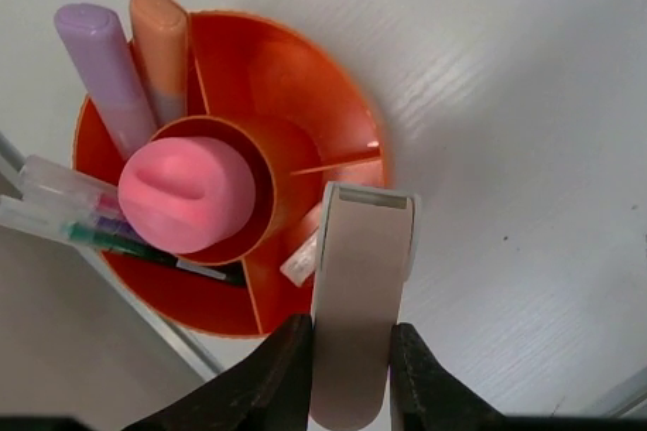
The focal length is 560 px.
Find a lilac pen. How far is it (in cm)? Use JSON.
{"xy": [92, 33], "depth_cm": 20.1}
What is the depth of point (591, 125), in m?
0.315
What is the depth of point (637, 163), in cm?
31.8
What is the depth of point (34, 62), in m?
0.342
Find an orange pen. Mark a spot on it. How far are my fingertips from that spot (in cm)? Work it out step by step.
Where the fingertips would meet: at (350, 332), depth ≈ 14.9 cm
Orange pen: at (157, 19), depth ≈ 21.0 cm
Ahead = object depth - fingertip depth = 21.0 - 14.9 = 6.1 cm
Right of the fingertips ≈ -7.6 cm
Down from the fingertips ≈ -11.2 cm
Straight-line distance = √(ahead² + right² + down²) = √(6.1² + (-7.6)² + (-11.2)²) = 14.8 cm
